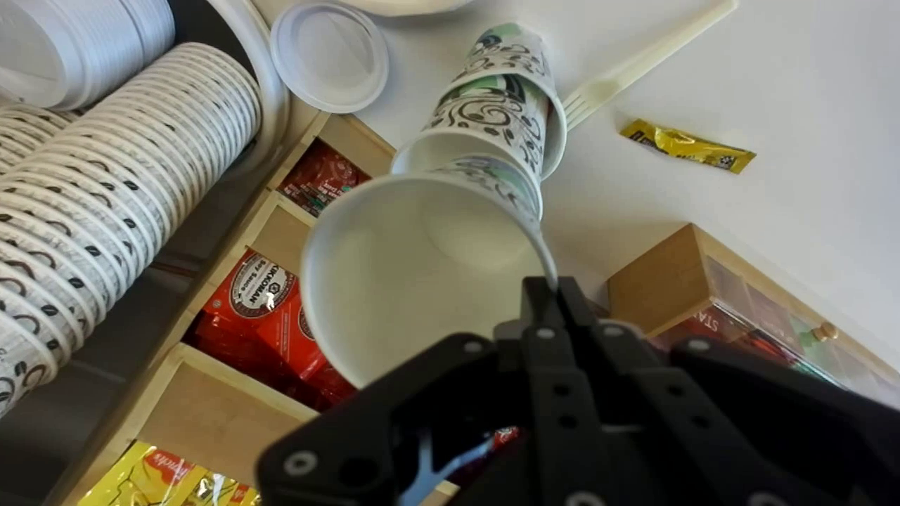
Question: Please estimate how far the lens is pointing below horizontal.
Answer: 44°.

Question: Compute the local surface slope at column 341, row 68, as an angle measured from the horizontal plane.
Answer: 8°.

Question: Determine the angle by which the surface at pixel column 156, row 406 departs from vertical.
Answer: 1°.

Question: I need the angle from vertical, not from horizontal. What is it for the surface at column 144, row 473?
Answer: 30°.

